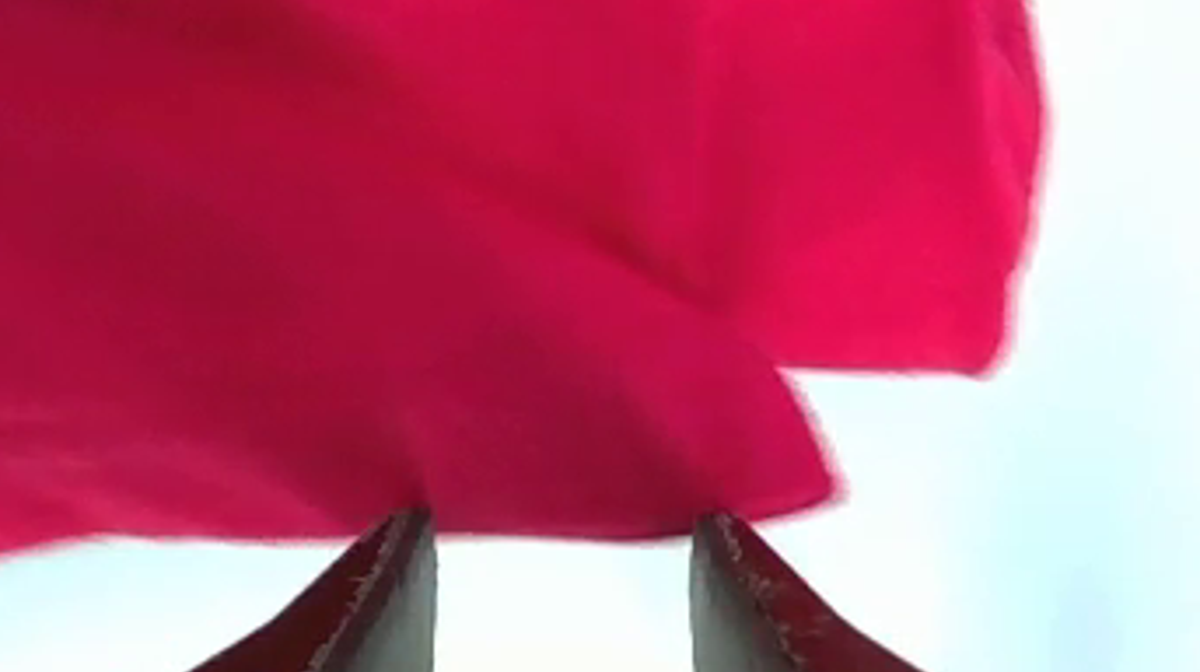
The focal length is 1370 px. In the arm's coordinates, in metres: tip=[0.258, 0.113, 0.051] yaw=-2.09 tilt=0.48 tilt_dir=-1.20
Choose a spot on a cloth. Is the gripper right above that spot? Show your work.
Cloth: pixel (187, 40)
Where the gripper would land: (535, 481)
Offset right in the picture ≈ -0.031 m
Offset up in the picture ≈ 0.052 m
Picture right, in the arm's axes = (cos(yaw), sin(yaw)) = (cos(-2.09), sin(-2.09)) = (-0.496, -0.868)
Picture up, in the arm's axes = (-sin(yaw), cos(yaw)) = (0.868, -0.496)
Move = offset right × picture right + offset up × picture up = -0.031 × (-0.496, -0.868) + 0.052 × (0.868, -0.496) = (0.061, 0.001) m
Target = tip + move = (0.258, 0.113) + (0.061, 0.001) = (0.319, 0.114) m
Distance to move = √(0.061² + 0.001²) = 0.061 m
Lined up (within 0.02 m)? 0.061 ≥ 0.02, so no
